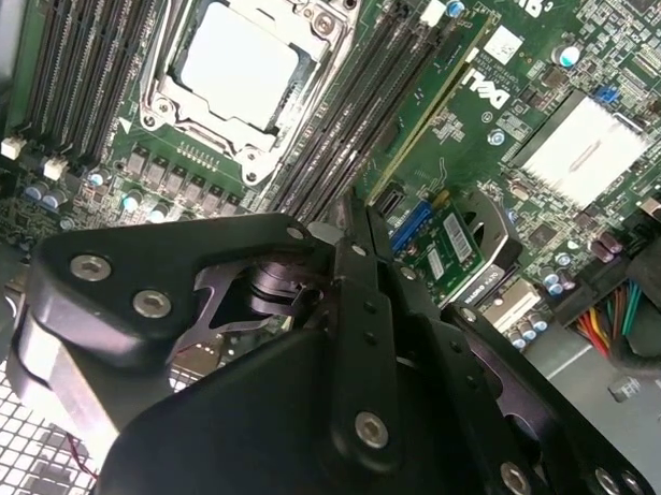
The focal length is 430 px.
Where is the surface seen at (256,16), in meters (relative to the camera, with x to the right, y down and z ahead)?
(-0.031, -0.097, 0.177)

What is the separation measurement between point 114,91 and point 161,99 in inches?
0.91

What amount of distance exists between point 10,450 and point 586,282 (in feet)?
1.619

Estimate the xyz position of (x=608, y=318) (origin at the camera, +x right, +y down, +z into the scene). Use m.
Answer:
(0.151, 0.038, 0.230)

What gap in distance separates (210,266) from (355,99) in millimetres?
136

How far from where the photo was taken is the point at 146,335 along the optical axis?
2.66 inches

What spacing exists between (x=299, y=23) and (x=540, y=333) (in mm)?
231

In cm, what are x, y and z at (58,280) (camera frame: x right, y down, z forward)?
(-4.4, 0.5, 6.8)

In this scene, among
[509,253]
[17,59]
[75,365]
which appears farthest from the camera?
[17,59]

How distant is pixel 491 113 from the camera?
7.99 inches

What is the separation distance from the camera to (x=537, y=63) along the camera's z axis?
0.625 ft

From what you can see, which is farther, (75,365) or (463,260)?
(463,260)

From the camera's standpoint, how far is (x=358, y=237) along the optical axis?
0.139 metres

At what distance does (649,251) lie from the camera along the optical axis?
21.0 cm

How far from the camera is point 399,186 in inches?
8.78

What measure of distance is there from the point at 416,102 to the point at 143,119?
0.432 ft

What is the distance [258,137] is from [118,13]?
7.9 cm

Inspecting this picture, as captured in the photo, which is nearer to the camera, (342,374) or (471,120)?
(342,374)

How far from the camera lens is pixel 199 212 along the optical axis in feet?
0.771

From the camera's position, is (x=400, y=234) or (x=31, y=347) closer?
(x=31, y=347)

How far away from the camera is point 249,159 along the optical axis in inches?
8.45

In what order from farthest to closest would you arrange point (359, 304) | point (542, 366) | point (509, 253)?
1. point (542, 366)
2. point (509, 253)
3. point (359, 304)

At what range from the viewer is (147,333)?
0.223 ft
